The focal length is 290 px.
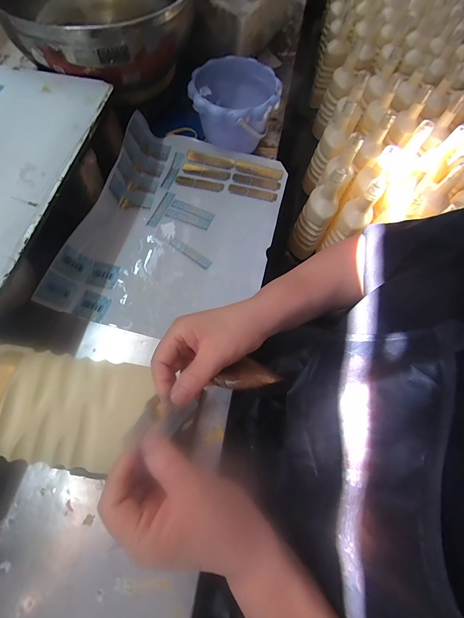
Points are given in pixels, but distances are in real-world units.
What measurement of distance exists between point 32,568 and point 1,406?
0.235m

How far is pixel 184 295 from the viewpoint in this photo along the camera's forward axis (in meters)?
0.468

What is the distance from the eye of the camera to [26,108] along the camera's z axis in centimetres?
43.0

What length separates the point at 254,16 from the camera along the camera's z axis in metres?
0.571

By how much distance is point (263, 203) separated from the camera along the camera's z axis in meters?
0.546

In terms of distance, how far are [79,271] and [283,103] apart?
1.778 ft

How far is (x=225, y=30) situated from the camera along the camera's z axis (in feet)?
1.918

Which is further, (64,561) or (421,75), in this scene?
(421,75)

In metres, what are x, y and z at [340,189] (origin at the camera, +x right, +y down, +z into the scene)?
(0.266, -0.292, 0.715)

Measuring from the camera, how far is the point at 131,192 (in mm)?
538

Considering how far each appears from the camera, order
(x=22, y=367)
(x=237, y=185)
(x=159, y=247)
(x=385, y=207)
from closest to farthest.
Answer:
1. (x=22, y=367)
2. (x=159, y=247)
3. (x=237, y=185)
4. (x=385, y=207)

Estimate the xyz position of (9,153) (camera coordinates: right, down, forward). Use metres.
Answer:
(-0.306, -0.214, 0.401)

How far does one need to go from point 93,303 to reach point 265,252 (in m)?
0.294

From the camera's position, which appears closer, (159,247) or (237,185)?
(159,247)

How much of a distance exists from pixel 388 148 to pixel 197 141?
419 mm

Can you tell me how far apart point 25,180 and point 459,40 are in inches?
53.21

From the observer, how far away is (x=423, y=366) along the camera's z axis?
0.705 feet

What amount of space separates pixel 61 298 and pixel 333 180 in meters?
0.544

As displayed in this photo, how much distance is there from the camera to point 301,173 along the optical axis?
1001 mm

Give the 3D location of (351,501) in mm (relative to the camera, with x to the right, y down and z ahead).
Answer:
(93, 150, 227)

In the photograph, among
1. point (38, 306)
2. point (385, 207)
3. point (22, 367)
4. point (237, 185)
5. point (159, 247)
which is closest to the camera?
point (22, 367)

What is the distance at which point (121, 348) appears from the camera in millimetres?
435

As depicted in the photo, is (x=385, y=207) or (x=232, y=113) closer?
(x=232, y=113)
